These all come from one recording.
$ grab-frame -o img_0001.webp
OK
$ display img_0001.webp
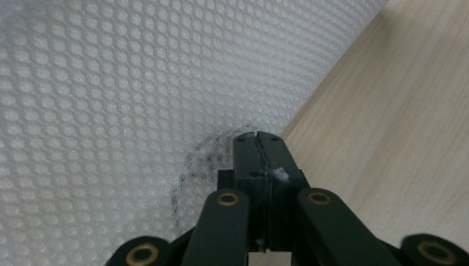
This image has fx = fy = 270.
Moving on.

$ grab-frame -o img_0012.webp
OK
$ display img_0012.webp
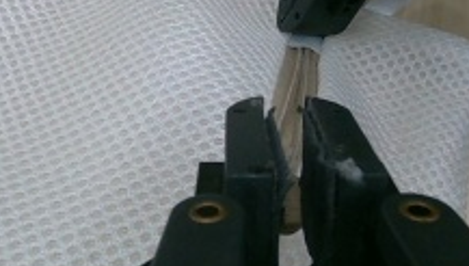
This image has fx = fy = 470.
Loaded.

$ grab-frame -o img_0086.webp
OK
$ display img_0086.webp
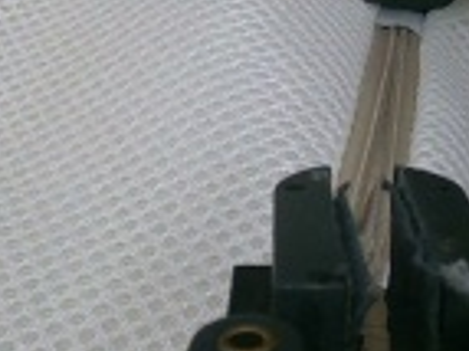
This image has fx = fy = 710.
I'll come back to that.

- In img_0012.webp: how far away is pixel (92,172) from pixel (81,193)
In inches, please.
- About 0.3 inches
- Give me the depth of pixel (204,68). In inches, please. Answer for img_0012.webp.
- About 6.6 inches
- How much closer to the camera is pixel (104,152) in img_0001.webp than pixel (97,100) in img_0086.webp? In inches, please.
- 4.0 inches
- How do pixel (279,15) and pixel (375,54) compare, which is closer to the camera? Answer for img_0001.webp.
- Pixel (279,15)
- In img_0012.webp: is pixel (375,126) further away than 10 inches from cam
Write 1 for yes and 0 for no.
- 0
